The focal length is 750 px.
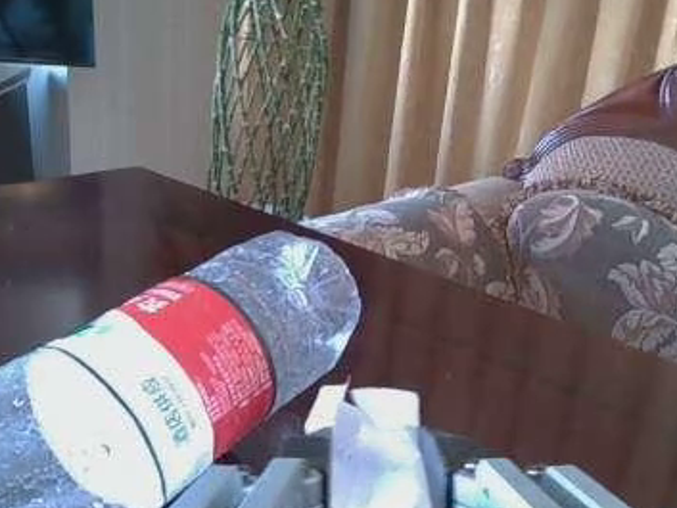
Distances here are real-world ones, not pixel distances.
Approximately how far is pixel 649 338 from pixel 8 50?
6.132 ft

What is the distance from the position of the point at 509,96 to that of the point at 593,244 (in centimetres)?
110.3

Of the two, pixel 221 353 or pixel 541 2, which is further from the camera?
pixel 541 2

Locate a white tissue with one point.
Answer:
(378, 459)

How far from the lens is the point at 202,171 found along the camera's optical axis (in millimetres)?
2904

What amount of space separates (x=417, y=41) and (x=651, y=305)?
1431 mm

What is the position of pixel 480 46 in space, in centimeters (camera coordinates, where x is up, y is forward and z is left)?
(63.1, 230.7, -43.4)

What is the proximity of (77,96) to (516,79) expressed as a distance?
55.55 inches

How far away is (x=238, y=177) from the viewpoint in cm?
215.6

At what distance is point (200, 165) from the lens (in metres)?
2.913

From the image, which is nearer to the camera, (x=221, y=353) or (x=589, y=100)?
(x=221, y=353)

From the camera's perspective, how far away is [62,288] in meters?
0.414

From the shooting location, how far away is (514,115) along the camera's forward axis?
2.317m

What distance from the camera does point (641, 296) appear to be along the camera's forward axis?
1256mm

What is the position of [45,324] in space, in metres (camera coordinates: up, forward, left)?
(-0.035, 0.371, 0.145)

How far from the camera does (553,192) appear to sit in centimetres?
139.4

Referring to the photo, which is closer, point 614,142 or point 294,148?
point 614,142

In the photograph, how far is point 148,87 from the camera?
2679mm
